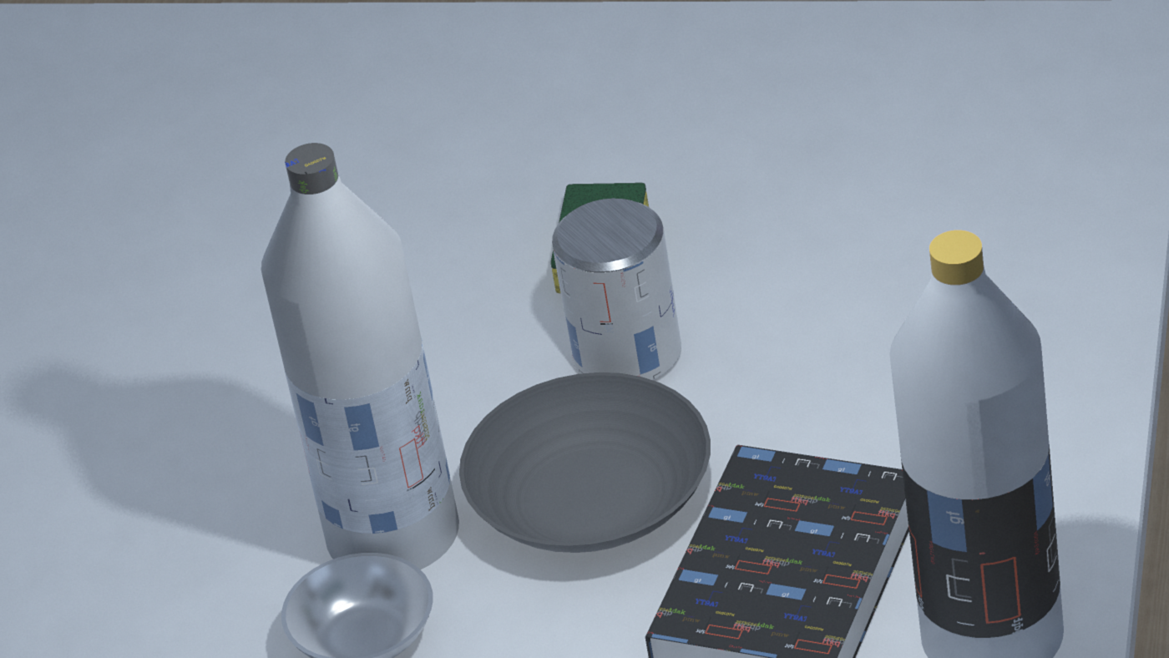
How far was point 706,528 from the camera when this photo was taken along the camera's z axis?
2.612m

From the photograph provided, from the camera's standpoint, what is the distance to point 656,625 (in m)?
2.553

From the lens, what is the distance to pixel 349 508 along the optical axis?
8.610 ft

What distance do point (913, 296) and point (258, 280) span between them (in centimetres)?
46.3

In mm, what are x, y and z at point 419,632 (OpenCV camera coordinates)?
(-103, 189, 2583)

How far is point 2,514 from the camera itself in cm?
275.4

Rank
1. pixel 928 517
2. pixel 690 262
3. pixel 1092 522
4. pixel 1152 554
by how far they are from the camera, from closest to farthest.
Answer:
1. pixel 928 517
2. pixel 1092 522
3. pixel 690 262
4. pixel 1152 554

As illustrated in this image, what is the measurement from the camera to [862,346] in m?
2.768

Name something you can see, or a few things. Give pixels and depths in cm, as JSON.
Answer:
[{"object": "bottle", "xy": [976, 464], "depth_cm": 240.1}, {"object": "bowl", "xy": [585, 461], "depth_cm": 271.3}]

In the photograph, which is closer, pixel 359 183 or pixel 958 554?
pixel 958 554

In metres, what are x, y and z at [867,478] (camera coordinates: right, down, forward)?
(0.180, 0.095, 2.627)

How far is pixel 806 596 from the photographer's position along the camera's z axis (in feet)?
8.381

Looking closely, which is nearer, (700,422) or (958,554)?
(958,554)

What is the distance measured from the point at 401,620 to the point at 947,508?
38.9 centimetres

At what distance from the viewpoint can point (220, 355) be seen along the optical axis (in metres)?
2.849

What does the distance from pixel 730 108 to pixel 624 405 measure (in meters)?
0.343

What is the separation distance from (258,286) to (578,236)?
0.289 meters

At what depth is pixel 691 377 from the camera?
9.082 ft
